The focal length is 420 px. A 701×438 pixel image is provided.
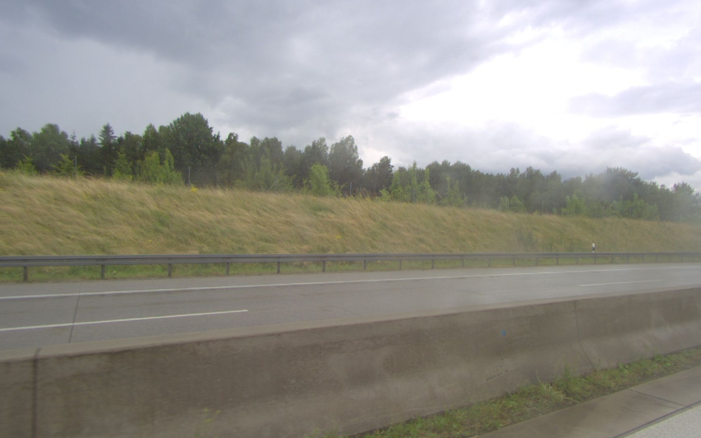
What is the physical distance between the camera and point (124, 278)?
12514 mm

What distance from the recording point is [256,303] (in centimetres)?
898

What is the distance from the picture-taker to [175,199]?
21.2 metres

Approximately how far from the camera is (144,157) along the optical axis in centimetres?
2606

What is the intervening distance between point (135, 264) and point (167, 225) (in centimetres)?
356

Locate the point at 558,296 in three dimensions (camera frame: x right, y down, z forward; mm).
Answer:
(2273, 819, 4627)

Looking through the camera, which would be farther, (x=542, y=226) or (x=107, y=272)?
(x=542, y=226)

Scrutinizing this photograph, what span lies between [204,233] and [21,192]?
7.85 meters

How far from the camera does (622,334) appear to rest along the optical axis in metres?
5.10

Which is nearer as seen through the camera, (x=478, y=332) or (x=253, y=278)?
(x=478, y=332)

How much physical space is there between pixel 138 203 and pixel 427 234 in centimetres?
1686

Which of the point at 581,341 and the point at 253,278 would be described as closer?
the point at 581,341

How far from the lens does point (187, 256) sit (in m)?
14.4

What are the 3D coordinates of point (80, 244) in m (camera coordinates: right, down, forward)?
(-10.87, 0.97, 16.58)

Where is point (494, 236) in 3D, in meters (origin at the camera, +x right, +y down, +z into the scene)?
(10.31, 1.25, 30.26)

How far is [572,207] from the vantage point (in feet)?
152

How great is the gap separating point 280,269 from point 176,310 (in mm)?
8356

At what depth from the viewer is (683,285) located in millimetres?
7526

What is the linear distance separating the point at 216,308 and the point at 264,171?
71.9 feet

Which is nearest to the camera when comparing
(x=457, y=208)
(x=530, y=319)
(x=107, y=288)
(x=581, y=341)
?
(x=530, y=319)

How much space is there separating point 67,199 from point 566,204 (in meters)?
45.1

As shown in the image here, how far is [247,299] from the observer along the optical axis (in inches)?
366

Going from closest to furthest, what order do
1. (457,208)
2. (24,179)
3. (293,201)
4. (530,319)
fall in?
(530,319) < (24,179) < (293,201) < (457,208)
